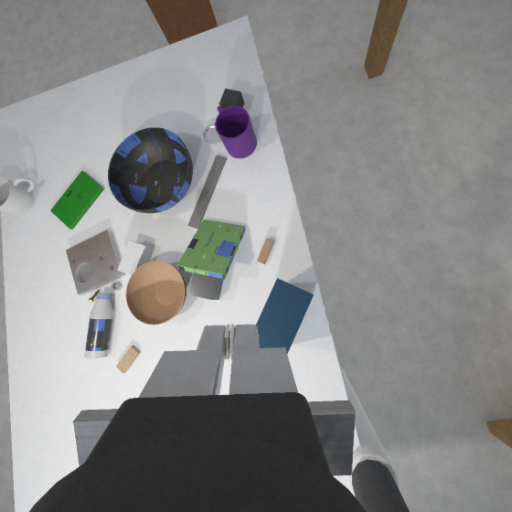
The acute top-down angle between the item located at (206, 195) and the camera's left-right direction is 69°.
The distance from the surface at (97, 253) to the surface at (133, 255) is 11.8 centimetres.
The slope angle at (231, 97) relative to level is 0°.
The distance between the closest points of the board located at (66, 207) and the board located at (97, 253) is 5.2 centimetres.
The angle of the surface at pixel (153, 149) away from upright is 42°.
